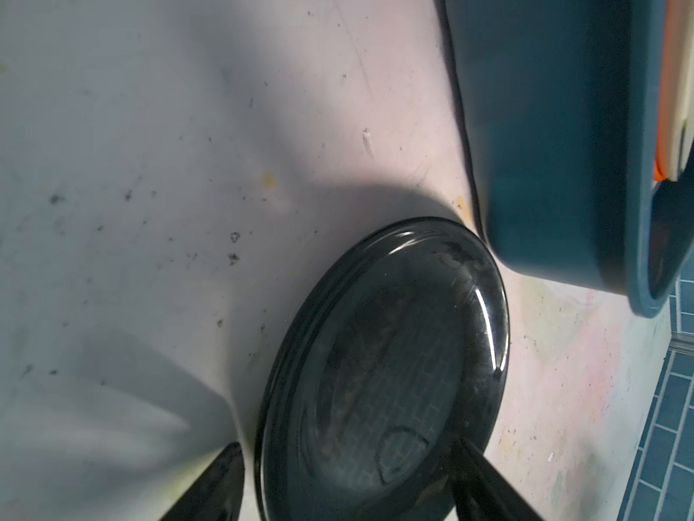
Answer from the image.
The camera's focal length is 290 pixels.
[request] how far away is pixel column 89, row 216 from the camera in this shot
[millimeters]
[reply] About 73 mm.
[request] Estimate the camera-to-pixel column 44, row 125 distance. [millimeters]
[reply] 68 mm, roughly.
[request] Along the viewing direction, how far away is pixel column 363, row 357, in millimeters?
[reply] About 115 mm from the camera.
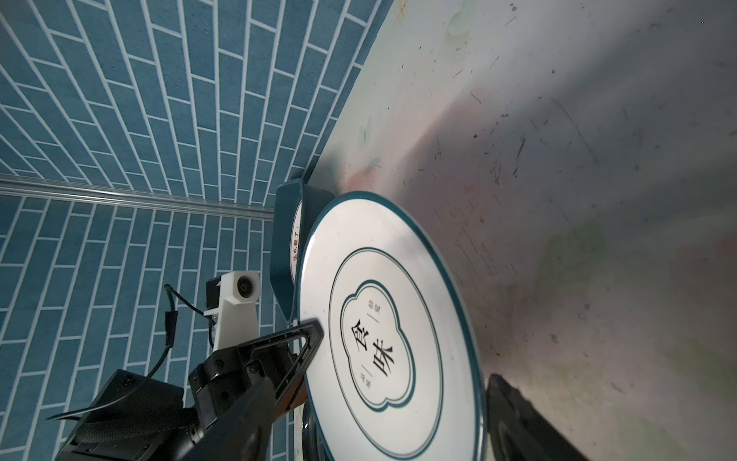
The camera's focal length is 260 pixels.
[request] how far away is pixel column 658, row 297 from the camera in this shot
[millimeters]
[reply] About 118 mm.
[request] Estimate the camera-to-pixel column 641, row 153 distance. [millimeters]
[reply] 126 mm, roughly.
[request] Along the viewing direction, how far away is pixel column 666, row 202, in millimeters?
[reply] About 118 mm from the camera.
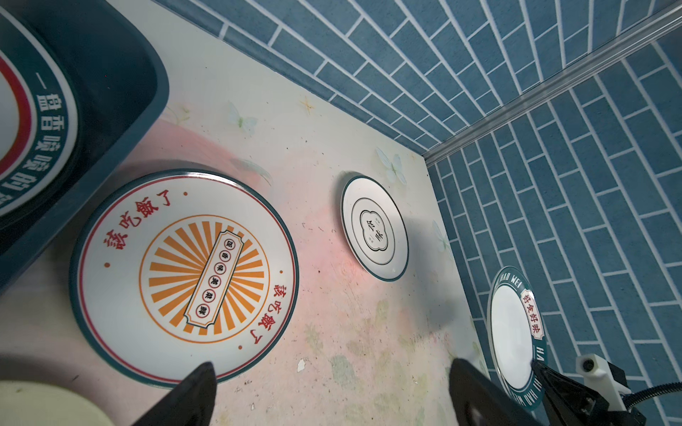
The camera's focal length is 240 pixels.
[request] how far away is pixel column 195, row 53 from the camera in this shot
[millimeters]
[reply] About 292 mm.
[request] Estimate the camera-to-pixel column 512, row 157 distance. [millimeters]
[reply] 639 mm, roughly.
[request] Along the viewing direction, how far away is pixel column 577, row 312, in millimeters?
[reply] About 537 mm from the camera.
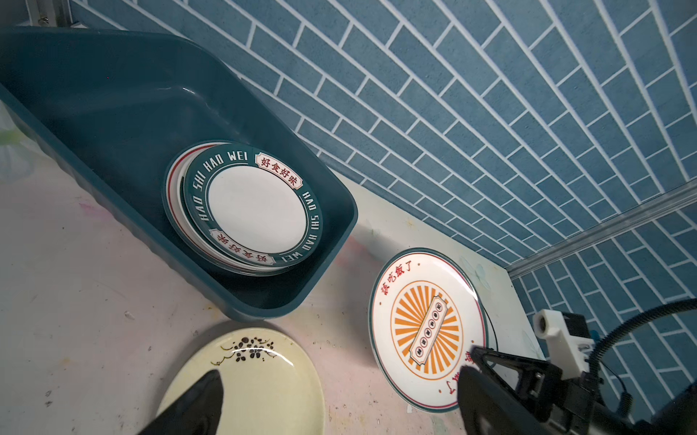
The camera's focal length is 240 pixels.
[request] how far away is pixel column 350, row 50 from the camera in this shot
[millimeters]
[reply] About 394 mm.
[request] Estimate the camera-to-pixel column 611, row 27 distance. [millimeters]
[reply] 367 mm, roughly.
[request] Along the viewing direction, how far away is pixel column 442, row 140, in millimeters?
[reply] About 508 mm from the camera.
